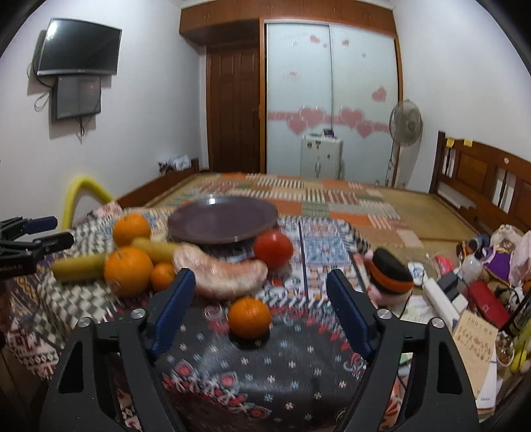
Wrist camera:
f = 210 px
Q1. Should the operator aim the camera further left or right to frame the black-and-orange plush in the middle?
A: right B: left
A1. A: right

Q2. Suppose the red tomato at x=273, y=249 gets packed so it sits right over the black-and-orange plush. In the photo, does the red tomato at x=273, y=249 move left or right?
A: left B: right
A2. B: right

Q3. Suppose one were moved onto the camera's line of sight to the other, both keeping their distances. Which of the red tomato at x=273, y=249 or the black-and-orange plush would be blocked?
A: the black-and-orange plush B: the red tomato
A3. A: the black-and-orange plush

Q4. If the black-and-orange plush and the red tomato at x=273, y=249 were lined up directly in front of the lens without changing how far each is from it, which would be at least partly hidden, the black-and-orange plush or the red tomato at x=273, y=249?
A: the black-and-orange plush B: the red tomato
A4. A: the black-and-orange plush

